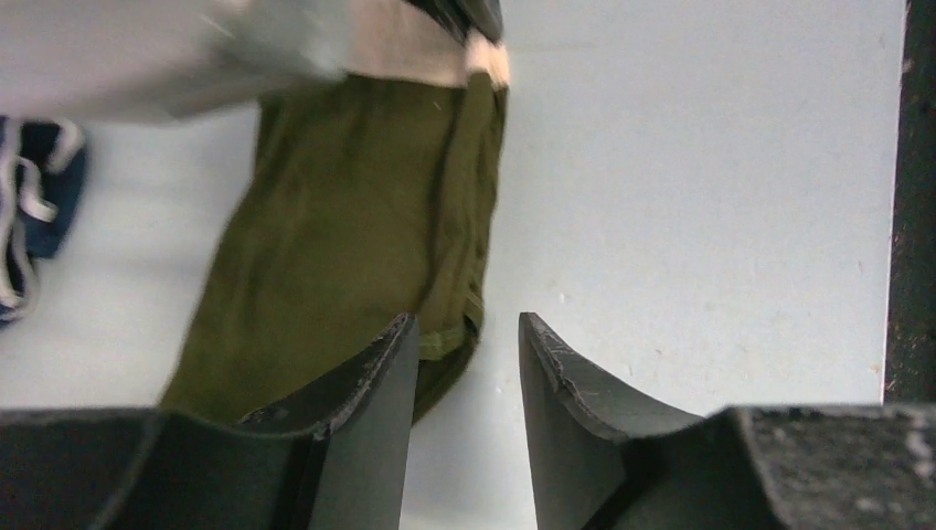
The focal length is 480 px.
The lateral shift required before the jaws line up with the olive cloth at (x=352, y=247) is 4.9 cm to the left.
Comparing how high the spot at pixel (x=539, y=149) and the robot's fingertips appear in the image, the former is higher.
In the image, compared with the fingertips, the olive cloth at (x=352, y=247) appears higher.
